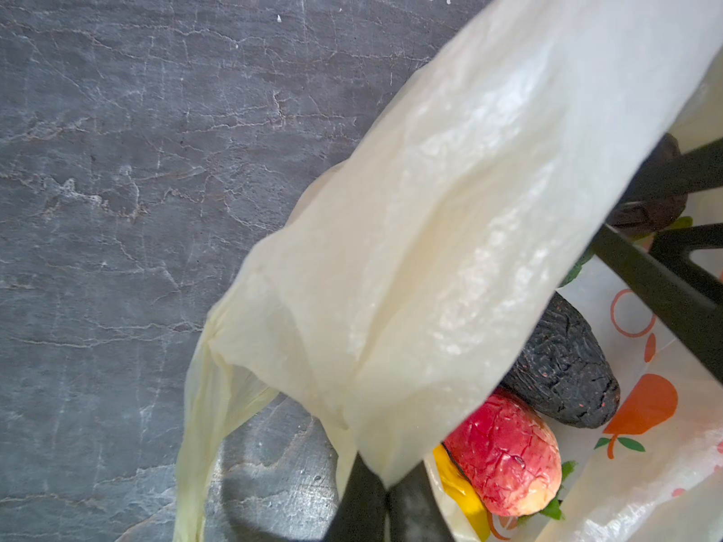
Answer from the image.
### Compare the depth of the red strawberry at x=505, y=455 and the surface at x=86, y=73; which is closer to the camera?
red strawberry at x=505, y=455

